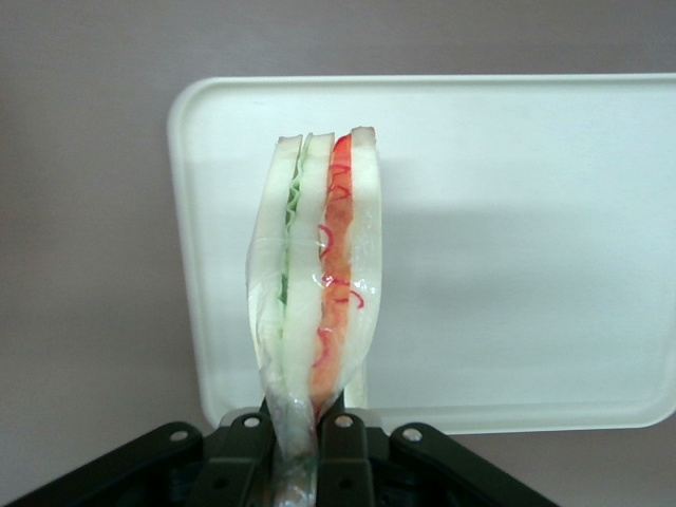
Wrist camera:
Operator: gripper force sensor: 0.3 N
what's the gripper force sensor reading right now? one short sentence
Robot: The gripper force sensor reads 0.3 N.
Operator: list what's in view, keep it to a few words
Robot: Wrapped sandwich, white tray, black gripper, grey surface
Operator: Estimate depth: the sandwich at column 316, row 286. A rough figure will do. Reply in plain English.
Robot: It's about 14 cm away.
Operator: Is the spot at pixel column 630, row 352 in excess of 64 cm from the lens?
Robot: no
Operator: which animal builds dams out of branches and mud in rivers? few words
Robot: The beaver
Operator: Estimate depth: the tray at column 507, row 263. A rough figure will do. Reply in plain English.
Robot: The tray at column 507, row 263 sits about 30 cm away.
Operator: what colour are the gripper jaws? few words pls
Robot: Black
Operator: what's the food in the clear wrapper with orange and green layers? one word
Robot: Sandwich
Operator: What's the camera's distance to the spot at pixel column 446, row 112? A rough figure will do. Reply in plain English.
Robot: 27 cm or so.
